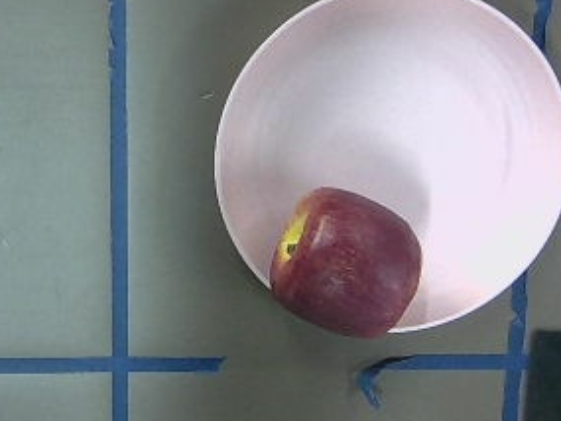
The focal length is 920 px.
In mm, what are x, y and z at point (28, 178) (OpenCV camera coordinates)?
(-142, -18, 509)

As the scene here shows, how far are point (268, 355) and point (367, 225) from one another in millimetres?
124

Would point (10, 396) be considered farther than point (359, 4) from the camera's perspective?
Yes

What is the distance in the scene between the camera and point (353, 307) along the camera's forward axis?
0.472m

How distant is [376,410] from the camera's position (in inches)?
22.59

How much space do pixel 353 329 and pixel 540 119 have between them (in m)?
0.156

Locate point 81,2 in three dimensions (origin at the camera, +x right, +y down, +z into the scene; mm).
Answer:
(-108, -113, 487)

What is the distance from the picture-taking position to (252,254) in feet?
1.674

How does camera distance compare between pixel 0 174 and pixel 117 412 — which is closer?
pixel 0 174

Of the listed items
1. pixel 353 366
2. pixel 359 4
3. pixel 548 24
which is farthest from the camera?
pixel 353 366

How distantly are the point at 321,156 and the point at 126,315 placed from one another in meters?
0.146

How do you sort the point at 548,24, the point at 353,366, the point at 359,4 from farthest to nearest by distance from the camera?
1. the point at 353,366
2. the point at 548,24
3. the point at 359,4

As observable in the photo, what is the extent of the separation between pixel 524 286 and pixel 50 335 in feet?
0.916

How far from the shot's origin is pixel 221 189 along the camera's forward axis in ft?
1.628

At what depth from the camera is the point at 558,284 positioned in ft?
1.856

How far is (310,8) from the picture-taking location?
0.478m

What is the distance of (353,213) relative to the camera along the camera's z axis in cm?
47.6

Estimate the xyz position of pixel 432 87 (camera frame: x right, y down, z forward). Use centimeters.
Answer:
(8.3, -6.8, 51.8)

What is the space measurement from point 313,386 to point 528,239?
0.151m

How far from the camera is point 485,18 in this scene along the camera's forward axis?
1.613ft

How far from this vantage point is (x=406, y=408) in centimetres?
57.6

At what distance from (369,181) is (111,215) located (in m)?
0.147

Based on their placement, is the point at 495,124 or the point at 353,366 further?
the point at 353,366
